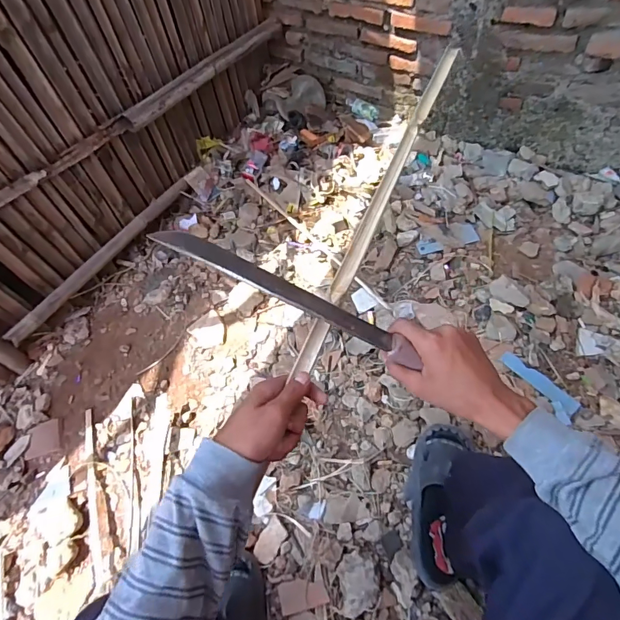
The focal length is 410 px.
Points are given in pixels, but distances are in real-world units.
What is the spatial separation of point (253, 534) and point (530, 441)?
741mm

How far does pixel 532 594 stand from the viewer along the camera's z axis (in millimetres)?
436

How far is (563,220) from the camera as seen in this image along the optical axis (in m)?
1.359

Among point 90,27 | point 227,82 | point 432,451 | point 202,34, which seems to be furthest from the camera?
point 227,82

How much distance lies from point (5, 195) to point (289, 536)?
1075mm

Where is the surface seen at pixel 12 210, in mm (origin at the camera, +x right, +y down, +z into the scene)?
(-781, -264, 1055)

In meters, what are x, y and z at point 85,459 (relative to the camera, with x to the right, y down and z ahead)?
(-0.563, 0.370, 1.058)

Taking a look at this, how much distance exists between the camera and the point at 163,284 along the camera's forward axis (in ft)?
4.369

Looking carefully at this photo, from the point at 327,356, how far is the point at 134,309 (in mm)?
650

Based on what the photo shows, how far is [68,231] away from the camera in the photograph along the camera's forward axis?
120.8cm

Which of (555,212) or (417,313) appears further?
(555,212)

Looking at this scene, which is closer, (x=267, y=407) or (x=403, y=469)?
(x=267, y=407)

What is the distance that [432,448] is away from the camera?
0.888 m

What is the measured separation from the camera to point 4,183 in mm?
1010

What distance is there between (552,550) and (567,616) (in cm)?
5.1

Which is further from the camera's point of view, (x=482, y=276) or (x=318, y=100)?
(x=318, y=100)

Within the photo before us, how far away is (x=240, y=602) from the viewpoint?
81.5 cm

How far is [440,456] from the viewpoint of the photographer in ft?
2.841

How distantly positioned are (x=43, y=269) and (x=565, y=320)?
4.897 feet

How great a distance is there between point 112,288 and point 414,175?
114.1 centimetres

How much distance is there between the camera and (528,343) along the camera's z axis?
113.1cm

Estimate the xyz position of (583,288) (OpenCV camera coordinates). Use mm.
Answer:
(778, -66, 1153)

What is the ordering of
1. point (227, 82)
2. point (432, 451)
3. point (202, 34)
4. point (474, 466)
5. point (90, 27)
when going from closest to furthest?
point (474, 466), point (432, 451), point (90, 27), point (202, 34), point (227, 82)
